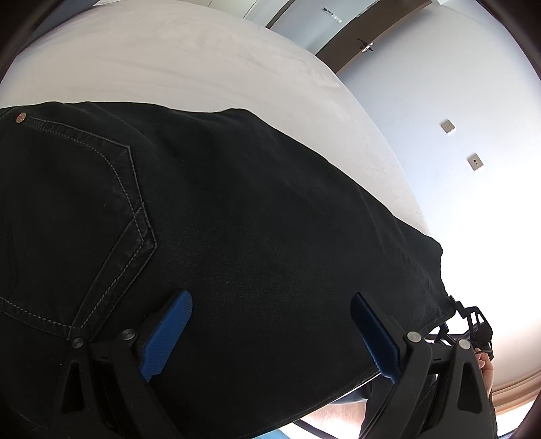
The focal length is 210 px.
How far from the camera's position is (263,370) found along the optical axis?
12.2 cm

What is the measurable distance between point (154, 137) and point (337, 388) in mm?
265

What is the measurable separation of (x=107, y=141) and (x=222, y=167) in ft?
0.346

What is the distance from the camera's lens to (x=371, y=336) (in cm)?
8.4

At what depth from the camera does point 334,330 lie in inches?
6.36

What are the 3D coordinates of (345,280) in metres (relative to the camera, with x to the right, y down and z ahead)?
(0.075, 0.047, 0.197)

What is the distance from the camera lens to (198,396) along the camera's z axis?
9.3 cm

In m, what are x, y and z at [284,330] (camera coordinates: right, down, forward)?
(0.010, 0.073, 0.144)

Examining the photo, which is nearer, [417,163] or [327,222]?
[327,222]

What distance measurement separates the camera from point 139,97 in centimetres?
15.3

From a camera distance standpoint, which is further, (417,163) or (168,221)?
(417,163)

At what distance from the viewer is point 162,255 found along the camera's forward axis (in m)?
0.119

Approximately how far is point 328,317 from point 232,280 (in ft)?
0.299

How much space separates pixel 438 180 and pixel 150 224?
1.626 meters

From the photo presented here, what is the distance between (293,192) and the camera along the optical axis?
20.7 centimetres

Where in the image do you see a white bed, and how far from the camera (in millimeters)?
(203, 61), 243 millimeters

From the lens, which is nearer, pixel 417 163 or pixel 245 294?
pixel 245 294

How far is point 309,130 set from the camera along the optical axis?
0.308m
